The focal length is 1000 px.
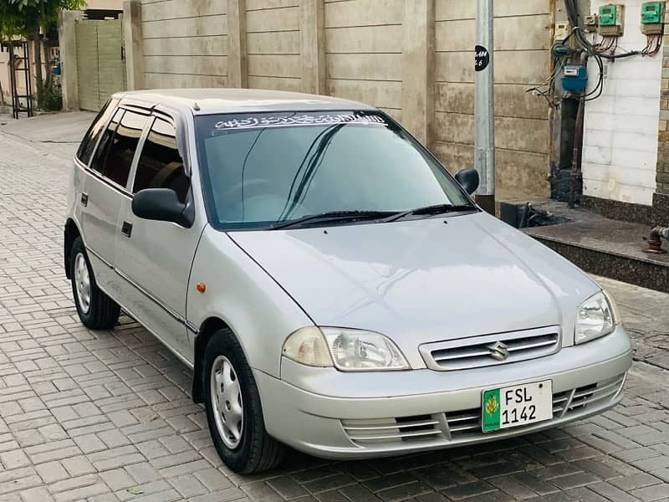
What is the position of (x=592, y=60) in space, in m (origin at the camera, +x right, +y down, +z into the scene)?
(2.56, -1.88, 9.91)

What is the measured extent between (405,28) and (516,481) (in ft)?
32.1

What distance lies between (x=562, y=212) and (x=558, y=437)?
5.39 metres

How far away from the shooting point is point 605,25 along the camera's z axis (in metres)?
9.55

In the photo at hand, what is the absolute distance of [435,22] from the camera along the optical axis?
13.0 metres

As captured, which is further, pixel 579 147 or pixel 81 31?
pixel 81 31

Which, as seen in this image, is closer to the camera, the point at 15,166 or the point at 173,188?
the point at 173,188

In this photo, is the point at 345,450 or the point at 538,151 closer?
the point at 345,450

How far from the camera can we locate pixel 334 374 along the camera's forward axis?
4.04 meters

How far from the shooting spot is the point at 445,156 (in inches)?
518

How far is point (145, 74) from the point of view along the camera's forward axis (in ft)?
77.8

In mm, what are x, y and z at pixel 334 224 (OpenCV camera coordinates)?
(-2, -133, 5047)

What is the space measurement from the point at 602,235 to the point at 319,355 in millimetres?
5421

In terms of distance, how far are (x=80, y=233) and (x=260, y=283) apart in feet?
9.49

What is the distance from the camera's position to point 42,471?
468 cm

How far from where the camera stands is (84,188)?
682 centimetres

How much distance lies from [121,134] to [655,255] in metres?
4.27

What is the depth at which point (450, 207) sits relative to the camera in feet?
17.8

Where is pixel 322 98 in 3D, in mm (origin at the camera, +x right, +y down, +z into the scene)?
(-74, -931, 6105)

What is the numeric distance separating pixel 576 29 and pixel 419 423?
275 inches

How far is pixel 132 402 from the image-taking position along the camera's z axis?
5.60m

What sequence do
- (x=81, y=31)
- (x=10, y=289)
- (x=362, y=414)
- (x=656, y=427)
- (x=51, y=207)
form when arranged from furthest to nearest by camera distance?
(x=81, y=31) > (x=51, y=207) > (x=10, y=289) > (x=656, y=427) > (x=362, y=414)

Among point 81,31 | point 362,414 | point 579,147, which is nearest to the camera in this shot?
point 362,414
